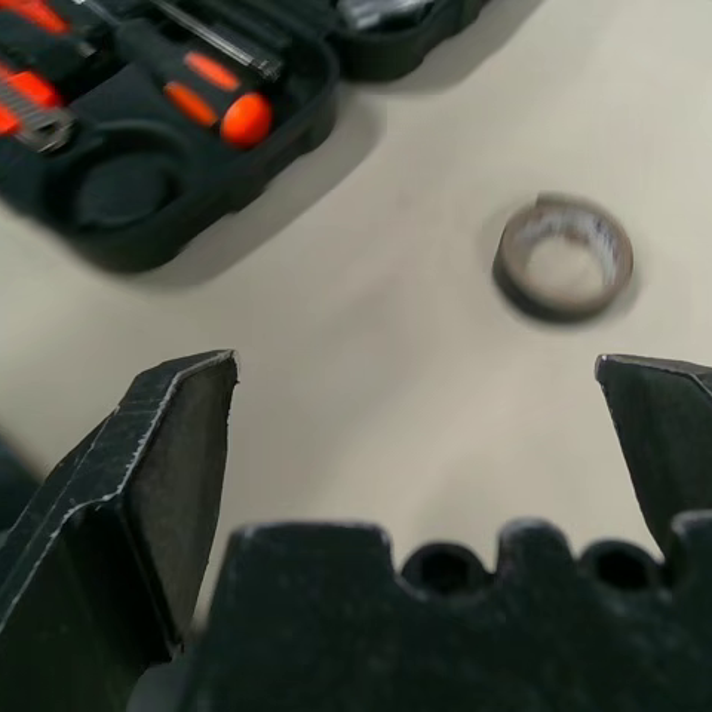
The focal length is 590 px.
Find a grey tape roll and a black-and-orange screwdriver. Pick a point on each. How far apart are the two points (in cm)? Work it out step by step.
Grey tape roll: pixel (556, 215), depth ≈ 23.8 cm
Black-and-orange screwdriver: pixel (198, 82), depth ≈ 24.9 cm
Difference in the image plane ≈ 16.0 cm
Depth difference = 24.9 - 23.8 = 1.1 cm
Distance = √(difference in the image plane² + depth difference²) = √(16.0² + 1.1²) = 16.0 cm
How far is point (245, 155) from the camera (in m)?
0.229
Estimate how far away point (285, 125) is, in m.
0.235
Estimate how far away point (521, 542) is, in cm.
5.7
